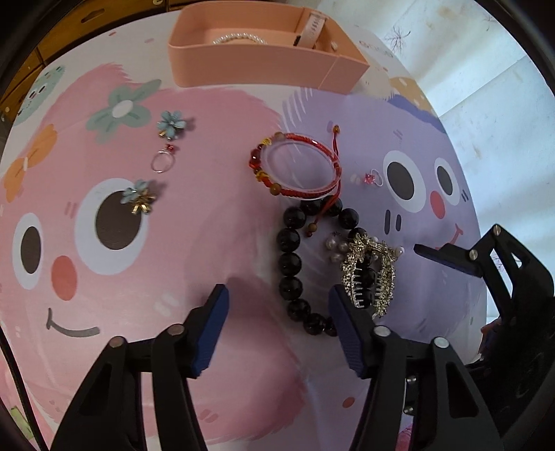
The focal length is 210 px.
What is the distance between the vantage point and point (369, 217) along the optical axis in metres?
0.164

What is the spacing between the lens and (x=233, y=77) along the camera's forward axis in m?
0.146

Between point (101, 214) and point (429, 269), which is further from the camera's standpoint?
point (429, 269)

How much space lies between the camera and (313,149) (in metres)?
0.160

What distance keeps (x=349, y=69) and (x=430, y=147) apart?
0.510 feet

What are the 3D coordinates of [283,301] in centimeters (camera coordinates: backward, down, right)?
(-13.7, 4.4, 0.5)

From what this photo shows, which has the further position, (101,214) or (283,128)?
(283,128)

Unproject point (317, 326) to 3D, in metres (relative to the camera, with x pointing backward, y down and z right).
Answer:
(-0.128, 0.059, 0.027)

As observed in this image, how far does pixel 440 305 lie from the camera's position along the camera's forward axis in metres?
0.176

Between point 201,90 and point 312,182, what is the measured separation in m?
0.125

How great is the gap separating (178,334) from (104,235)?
0.099 m

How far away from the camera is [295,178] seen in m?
0.152

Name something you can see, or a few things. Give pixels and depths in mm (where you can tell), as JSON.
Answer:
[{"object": "white pearl strand", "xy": [239, 36]}, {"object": "red stone", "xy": [163, 161], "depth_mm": 131}, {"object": "salmon-pink rectangular tray", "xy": [257, 61], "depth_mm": 131}, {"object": "black round-bead bracelet", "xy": [293, 264]}, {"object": "pale pink watch strap", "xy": [314, 27]}, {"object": "small pink-stone ring", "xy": [373, 177]}]

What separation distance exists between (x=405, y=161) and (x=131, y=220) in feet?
0.834

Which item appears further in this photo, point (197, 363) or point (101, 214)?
point (101, 214)

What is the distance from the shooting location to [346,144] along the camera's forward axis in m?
0.170

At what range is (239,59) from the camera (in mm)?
125

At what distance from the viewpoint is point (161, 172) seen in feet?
0.423
